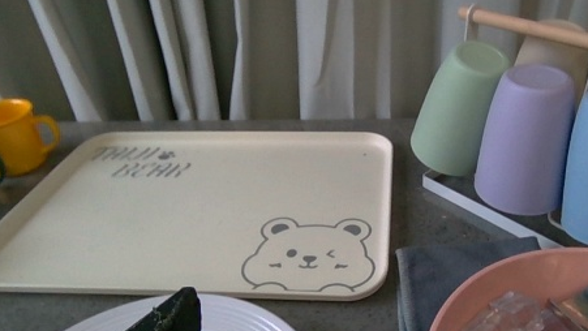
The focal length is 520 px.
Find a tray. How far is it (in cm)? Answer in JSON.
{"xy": [145, 214], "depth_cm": 52.4}
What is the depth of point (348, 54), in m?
0.63
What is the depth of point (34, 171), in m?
0.61
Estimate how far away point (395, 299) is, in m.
0.42
